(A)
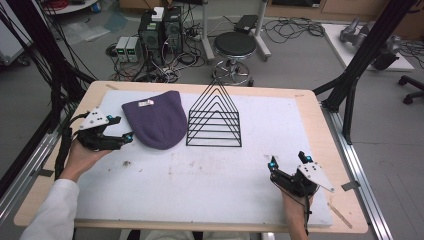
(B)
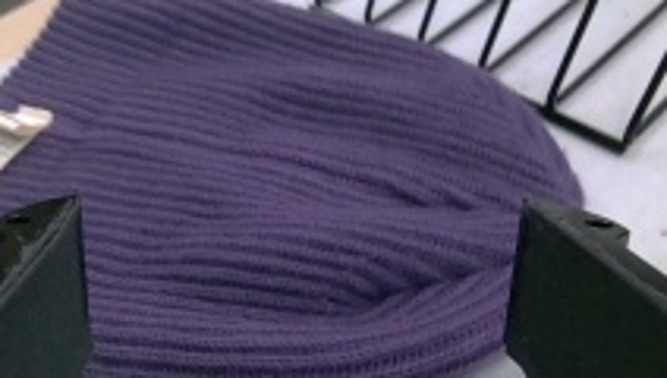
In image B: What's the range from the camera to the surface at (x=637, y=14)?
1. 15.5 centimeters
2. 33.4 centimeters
2. 33.4 centimeters
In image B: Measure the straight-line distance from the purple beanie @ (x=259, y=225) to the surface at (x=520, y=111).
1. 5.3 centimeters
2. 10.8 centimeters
2. 10.8 centimeters
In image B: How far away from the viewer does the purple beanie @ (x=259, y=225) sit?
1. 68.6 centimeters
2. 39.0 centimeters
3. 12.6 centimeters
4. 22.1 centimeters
4. 22.1 centimeters
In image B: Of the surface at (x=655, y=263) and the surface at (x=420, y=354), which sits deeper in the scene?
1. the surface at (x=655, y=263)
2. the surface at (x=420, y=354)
1. the surface at (x=655, y=263)
